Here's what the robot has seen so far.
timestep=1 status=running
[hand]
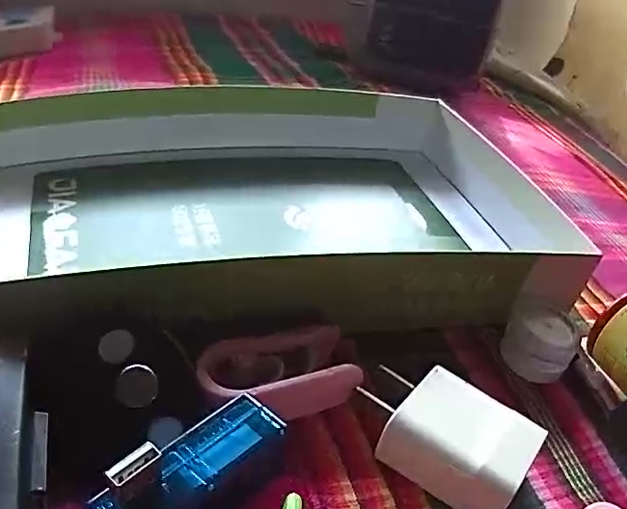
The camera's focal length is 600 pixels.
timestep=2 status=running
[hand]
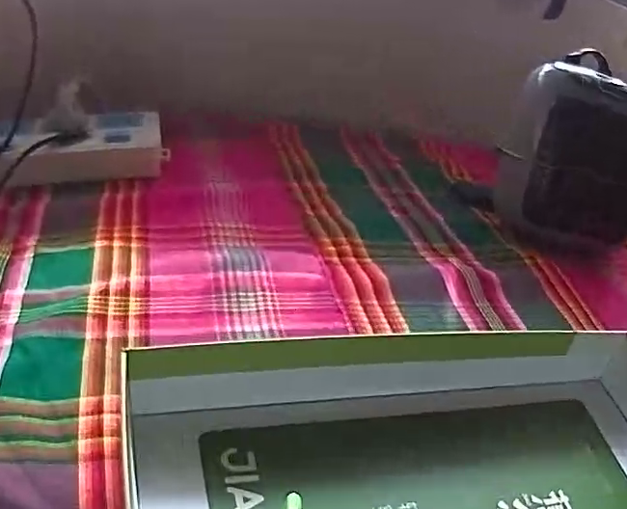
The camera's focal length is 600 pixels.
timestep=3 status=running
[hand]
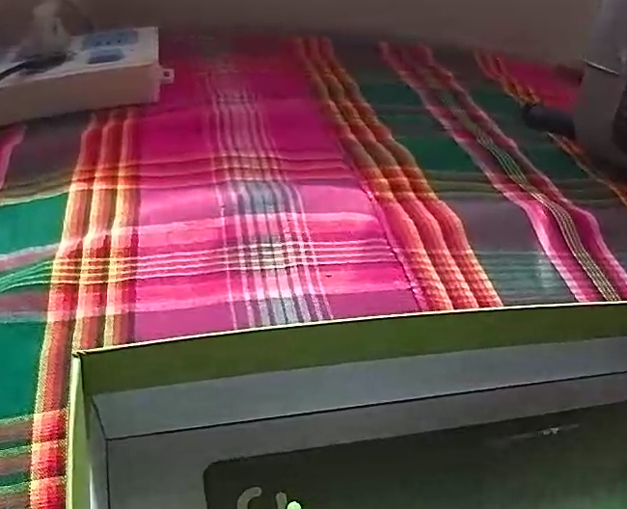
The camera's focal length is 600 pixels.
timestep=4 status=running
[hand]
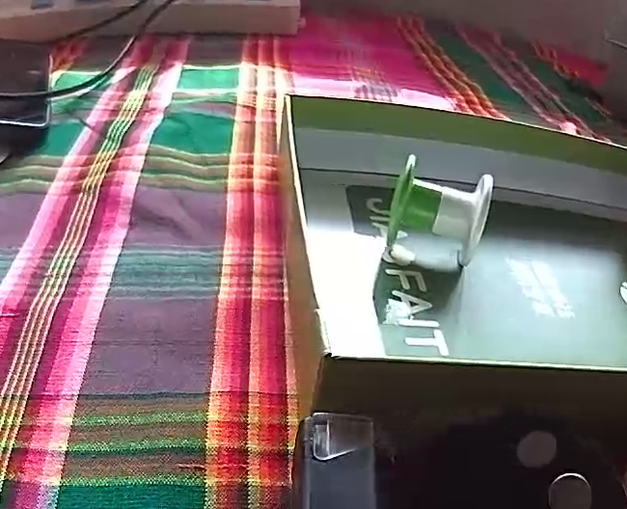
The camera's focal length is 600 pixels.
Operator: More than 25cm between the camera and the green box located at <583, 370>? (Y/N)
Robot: N.
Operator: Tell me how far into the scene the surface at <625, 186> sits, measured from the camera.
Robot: Roughly 26.9cm.
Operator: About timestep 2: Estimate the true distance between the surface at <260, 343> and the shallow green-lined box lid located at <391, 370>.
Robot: Roughly 6.0cm.
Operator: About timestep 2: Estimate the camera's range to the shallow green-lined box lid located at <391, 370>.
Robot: Roughly 24.5cm.
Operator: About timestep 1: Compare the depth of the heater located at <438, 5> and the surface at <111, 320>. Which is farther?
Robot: The heater located at <438, 5>.
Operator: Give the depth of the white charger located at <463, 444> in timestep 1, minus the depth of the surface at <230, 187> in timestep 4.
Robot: -9.4cm.
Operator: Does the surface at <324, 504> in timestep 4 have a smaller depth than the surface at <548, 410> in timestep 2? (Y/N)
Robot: Y.
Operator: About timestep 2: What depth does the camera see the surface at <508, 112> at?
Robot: Roughly 57.2cm.
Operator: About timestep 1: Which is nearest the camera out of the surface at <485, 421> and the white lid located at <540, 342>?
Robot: The surface at <485, 421>.
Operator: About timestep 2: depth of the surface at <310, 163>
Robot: Roughly 47.0cm.
